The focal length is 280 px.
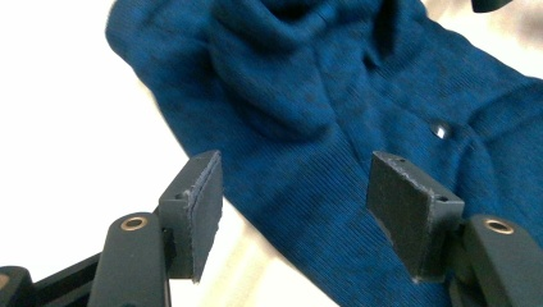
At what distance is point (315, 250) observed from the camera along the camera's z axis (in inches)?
5.57

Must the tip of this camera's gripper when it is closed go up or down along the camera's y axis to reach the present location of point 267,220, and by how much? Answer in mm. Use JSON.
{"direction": "down", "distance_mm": 28}

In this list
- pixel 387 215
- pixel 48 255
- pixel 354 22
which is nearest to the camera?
pixel 387 215

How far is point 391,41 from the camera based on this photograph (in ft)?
0.60

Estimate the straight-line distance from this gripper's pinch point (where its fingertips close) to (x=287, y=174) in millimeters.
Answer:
35

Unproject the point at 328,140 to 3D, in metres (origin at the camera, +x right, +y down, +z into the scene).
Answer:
(0.031, -0.007, 0.150)

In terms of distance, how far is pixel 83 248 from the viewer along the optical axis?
13.3 centimetres

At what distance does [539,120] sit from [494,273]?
0.624 feet

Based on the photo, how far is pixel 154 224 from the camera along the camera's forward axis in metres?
0.07

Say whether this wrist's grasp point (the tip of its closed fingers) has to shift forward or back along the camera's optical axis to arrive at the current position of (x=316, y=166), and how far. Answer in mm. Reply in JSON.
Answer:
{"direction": "forward", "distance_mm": 34}

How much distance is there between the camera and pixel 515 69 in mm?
195

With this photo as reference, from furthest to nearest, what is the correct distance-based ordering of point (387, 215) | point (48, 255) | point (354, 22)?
1. point (354, 22)
2. point (48, 255)
3. point (387, 215)

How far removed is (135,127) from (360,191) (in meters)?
0.13

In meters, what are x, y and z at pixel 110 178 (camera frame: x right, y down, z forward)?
(-0.085, 0.014, 0.146)

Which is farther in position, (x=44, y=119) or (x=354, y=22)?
(x=354, y=22)

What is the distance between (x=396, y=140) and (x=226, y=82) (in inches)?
4.09

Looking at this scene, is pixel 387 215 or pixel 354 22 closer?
pixel 387 215

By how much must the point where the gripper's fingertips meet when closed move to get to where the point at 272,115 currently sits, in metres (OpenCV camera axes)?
(-0.010, -0.026, 0.033)

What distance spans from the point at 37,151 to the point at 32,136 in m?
0.01

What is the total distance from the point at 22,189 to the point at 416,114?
0.735ft

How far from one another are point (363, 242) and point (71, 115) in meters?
0.17

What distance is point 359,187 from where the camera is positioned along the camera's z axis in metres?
0.15

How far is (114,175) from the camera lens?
147 mm

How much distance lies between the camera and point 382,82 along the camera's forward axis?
180mm

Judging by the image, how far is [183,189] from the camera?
72 mm

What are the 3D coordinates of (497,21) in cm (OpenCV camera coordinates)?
(19.1, -11.1, 23.1)
